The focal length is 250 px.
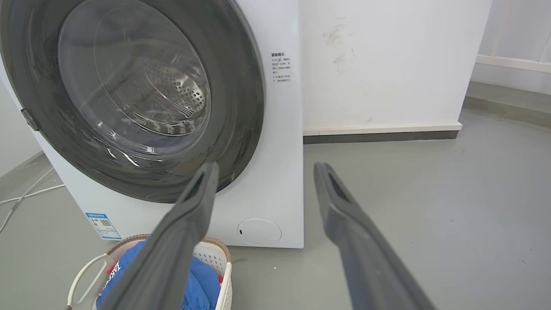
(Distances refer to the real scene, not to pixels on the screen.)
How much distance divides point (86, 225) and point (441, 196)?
1.212 metres

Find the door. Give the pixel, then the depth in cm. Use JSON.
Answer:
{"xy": [243, 79], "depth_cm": 36.8}

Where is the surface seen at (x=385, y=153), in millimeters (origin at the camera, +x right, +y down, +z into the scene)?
(459, -8, 1054)

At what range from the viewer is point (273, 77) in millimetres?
408

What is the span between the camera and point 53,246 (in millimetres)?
742

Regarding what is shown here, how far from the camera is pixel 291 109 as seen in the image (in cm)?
43.7

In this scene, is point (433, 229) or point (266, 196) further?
point (433, 229)

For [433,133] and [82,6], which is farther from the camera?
[433,133]

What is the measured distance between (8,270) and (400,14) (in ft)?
5.028

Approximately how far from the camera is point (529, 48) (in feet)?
3.885

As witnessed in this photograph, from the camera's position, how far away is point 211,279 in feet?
1.734

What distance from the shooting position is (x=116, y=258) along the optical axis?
0.534 m

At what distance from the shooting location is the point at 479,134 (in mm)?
1113

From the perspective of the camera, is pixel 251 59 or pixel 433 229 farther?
pixel 433 229

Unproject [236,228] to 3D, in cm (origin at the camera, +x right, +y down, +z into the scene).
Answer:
(-10.4, 19.0, 62.9)

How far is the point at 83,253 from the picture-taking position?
71.4 centimetres

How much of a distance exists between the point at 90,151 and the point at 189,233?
558 mm

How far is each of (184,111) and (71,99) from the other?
22.9 centimetres
